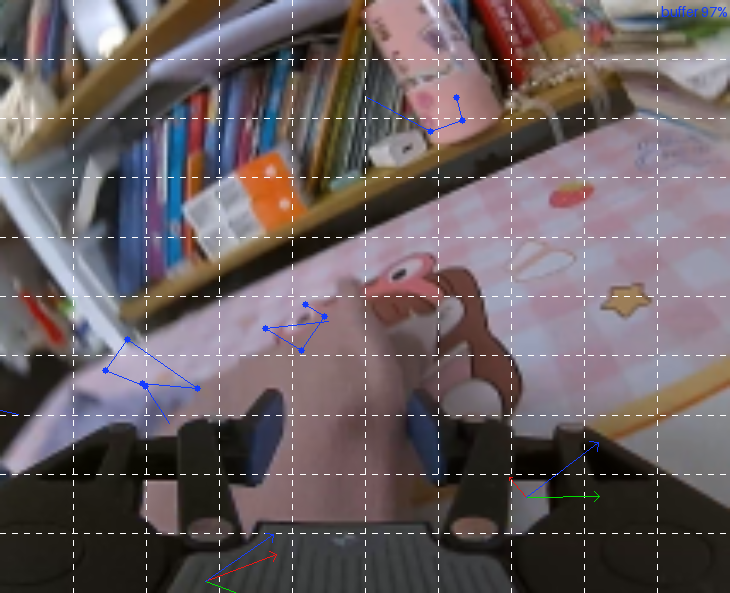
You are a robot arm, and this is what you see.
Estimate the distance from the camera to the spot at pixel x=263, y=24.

36.2 cm

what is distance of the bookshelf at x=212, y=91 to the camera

49.3 cm

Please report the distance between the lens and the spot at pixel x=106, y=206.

56.6 cm

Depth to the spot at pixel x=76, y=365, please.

71.4 cm

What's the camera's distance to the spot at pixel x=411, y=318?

28.3 cm

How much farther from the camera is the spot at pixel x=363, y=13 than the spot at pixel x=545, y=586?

33.8 cm

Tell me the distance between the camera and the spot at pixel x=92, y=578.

4.0 cm

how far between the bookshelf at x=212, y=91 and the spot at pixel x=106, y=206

23.8 cm

